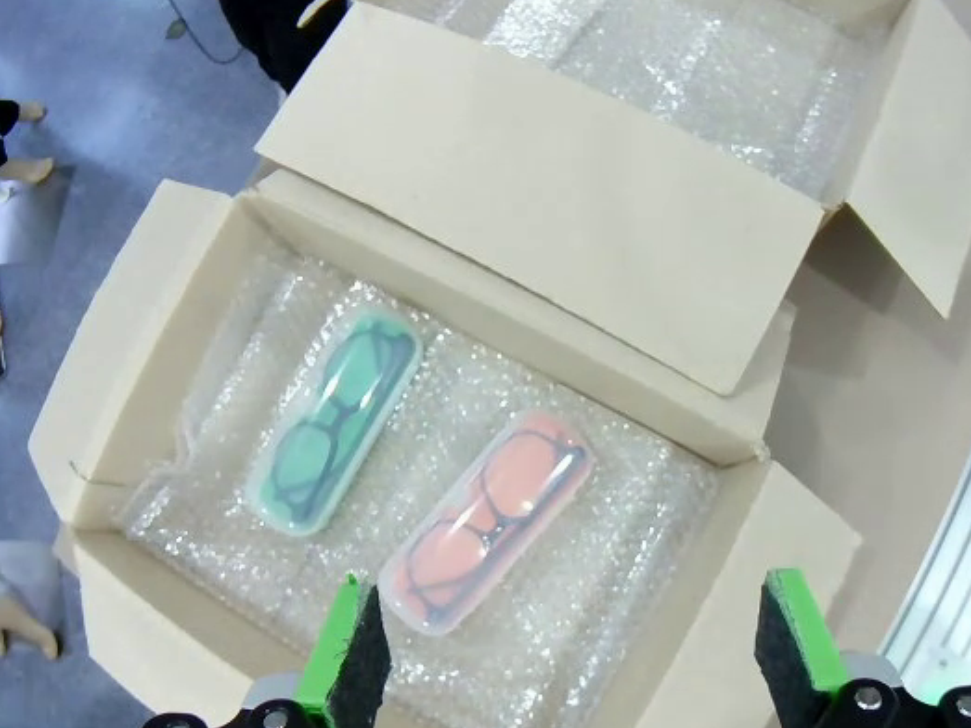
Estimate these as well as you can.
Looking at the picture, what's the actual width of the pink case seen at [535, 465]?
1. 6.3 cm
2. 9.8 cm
1
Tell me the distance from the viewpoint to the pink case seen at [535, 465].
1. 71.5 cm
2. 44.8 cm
2
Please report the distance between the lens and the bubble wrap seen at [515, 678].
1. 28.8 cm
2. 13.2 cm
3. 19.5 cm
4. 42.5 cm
4
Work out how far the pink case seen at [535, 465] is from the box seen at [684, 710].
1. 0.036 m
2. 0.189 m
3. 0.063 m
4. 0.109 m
2
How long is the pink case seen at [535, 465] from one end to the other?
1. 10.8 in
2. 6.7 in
2
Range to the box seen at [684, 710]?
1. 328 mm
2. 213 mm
1
